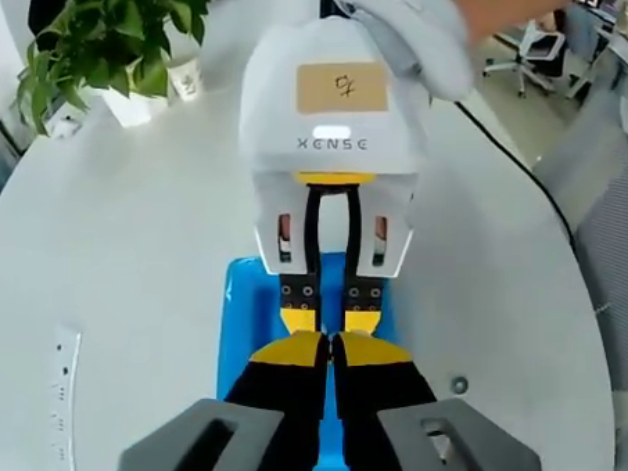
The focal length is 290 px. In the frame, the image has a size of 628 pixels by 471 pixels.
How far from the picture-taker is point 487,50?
192.0 centimetres

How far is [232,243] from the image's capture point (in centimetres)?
30.0

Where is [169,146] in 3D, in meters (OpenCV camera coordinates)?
(-0.229, -0.134, 0.406)

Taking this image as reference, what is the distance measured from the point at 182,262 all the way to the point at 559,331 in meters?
0.39

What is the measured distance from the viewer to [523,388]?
183 millimetres

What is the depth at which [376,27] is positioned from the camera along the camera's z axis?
7.7cm

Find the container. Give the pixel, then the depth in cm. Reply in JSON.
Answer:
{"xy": [243, 324], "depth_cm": 22.7}

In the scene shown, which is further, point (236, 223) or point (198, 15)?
point (198, 15)

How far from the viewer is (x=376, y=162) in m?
0.08

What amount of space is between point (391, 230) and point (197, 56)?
1.597 ft

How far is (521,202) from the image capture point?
0.927 feet

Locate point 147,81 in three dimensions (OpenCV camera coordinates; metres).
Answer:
(-0.257, -0.224, 0.347)

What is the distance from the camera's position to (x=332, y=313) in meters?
0.25

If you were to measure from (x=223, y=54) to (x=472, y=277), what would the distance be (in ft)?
2.28

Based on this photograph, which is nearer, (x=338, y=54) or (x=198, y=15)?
(x=338, y=54)

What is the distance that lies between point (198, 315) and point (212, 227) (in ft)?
0.33

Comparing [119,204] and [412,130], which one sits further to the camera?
[119,204]

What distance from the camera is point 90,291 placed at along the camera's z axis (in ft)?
0.92
